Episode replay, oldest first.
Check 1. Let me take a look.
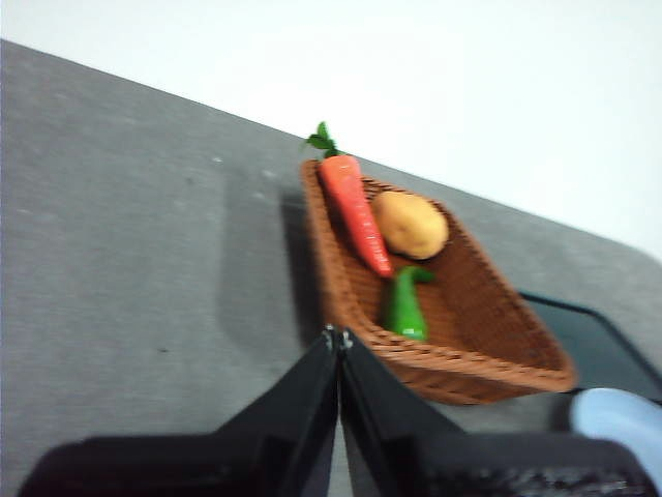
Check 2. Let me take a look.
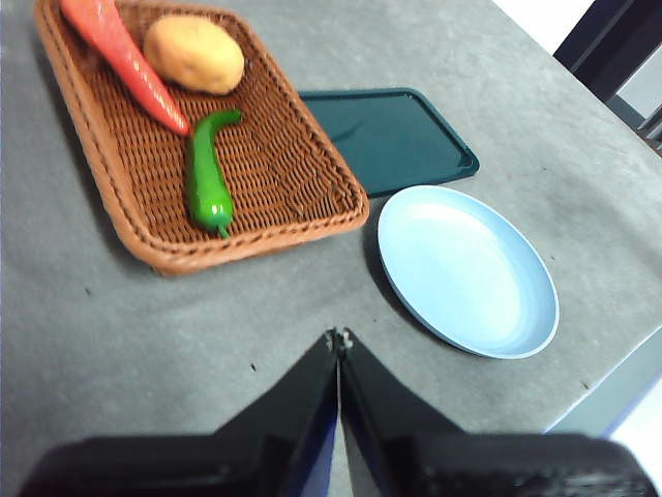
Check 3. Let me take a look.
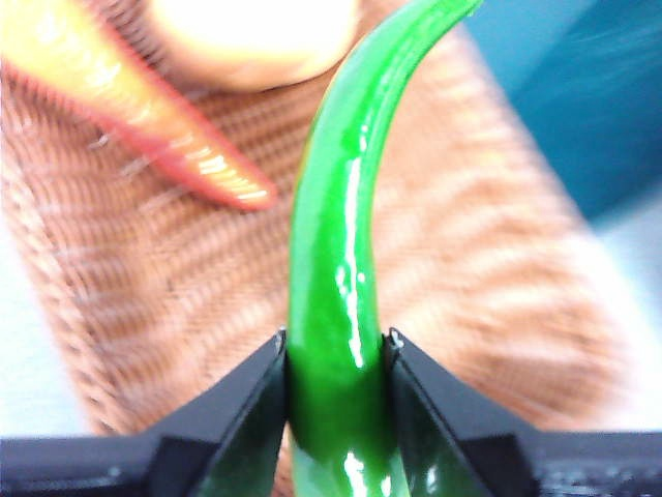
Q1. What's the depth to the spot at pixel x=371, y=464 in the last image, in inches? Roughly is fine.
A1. Around 4 in.

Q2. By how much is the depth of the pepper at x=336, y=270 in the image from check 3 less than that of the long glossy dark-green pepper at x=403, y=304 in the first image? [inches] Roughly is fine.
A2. 10 in.

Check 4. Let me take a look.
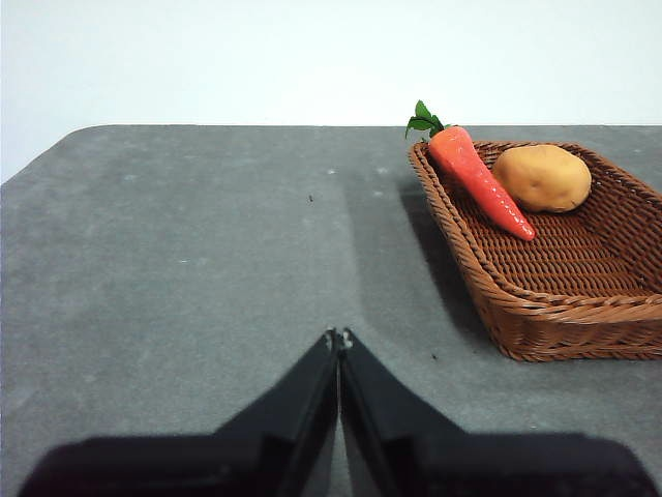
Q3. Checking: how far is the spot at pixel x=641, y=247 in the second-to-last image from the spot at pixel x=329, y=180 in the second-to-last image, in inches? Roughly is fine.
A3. Around 9 in.

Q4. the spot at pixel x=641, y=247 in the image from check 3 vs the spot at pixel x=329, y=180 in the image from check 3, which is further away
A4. The spot at pixel x=641, y=247 in the image from check 3.

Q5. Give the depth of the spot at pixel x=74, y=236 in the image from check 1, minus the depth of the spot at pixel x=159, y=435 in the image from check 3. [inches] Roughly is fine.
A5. 10 in.

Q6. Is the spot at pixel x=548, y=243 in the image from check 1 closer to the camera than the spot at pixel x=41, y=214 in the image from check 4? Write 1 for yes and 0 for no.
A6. 0

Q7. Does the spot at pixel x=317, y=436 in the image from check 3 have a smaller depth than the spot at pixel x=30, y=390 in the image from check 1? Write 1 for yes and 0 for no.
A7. 1

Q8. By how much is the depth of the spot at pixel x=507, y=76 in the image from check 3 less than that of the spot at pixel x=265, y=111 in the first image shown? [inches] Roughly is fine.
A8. 18 in.

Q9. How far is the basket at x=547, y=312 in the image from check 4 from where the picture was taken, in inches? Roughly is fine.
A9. Around 10 in.

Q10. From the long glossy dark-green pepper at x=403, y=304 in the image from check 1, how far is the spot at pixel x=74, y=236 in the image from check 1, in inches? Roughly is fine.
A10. Around 10 in.

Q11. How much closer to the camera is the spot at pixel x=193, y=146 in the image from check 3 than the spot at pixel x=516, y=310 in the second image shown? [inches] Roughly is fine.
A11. 10 in.

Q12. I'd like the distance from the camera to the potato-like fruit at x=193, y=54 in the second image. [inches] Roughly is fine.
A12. Around 17 in.

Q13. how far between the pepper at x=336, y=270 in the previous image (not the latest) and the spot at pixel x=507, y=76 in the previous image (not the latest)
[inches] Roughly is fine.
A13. Around 8 in.

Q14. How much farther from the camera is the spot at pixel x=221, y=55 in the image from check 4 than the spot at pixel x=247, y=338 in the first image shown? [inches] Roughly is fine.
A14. 14 in.

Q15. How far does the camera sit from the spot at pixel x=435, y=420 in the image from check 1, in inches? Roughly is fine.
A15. Around 3 in.

